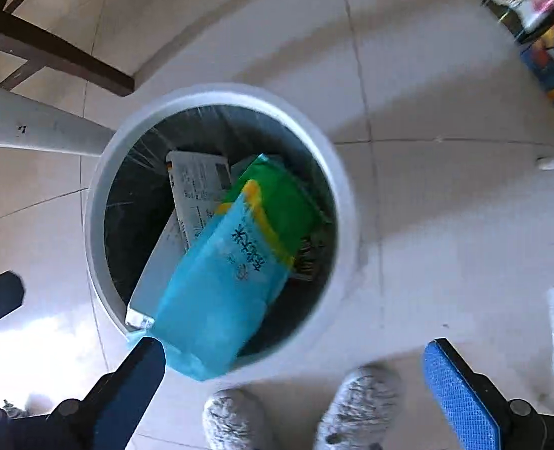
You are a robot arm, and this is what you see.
1. If I'm looking through this camera, how far away is the white bin near <346, 221> (inches)?
roughly 8.3 inches
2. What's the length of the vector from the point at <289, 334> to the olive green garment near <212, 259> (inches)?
I can't spot any olive green garment.
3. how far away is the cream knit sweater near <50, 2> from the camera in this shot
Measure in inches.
I'd need a view that shows the cream knit sweater, and this one doesn't.
